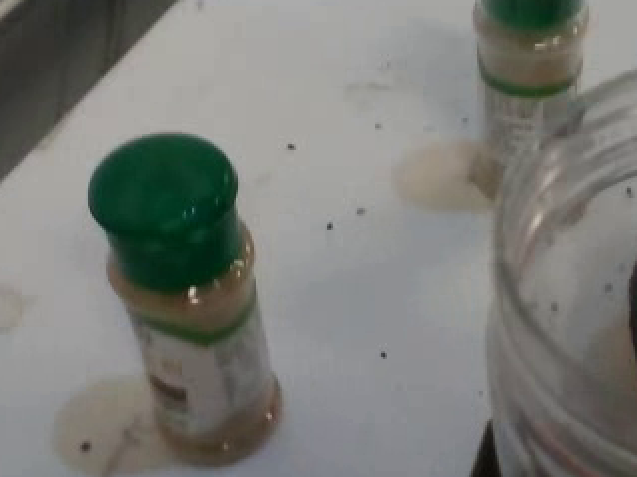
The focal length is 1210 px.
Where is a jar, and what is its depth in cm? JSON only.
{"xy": [161, 193], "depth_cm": 29.4}
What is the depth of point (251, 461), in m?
0.361
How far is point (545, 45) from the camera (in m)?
0.384
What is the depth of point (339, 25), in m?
0.513
